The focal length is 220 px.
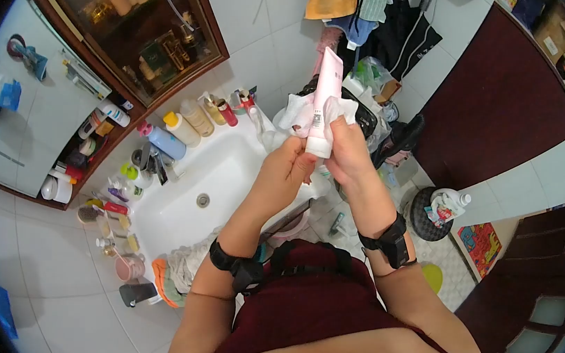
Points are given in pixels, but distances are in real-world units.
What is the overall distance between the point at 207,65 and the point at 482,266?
2024 millimetres

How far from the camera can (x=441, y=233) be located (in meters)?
0.975

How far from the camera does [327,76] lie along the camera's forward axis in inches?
9.63

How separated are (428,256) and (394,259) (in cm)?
132.8

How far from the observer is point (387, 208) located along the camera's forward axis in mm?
291

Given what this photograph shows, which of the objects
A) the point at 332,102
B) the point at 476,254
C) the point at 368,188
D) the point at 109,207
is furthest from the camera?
the point at 476,254

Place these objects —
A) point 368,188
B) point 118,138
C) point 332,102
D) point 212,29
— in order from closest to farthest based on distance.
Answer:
1. point 332,102
2. point 368,188
3. point 212,29
4. point 118,138

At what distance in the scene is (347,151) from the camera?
0.259 m

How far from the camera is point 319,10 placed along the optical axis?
1.685 ft

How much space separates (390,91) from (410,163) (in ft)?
1.641

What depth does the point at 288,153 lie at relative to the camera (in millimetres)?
275

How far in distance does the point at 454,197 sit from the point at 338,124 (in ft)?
3.200

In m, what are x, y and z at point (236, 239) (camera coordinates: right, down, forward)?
(-0.064, 0.087, 0.286)

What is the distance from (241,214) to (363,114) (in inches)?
21.94

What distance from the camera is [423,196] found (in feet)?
3.415

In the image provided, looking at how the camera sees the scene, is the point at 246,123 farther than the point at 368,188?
Yes

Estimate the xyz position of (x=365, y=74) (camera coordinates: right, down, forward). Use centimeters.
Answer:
(34.8, -43.1, 78.3)

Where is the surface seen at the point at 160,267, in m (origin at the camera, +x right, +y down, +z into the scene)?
(-0.457, 0.334, 0.651)

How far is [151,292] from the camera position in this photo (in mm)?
616

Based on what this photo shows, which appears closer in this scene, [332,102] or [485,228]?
[332,102]

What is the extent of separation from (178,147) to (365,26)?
2.545ft

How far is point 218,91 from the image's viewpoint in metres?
0.745

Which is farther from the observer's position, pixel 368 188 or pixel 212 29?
pixel 212 29
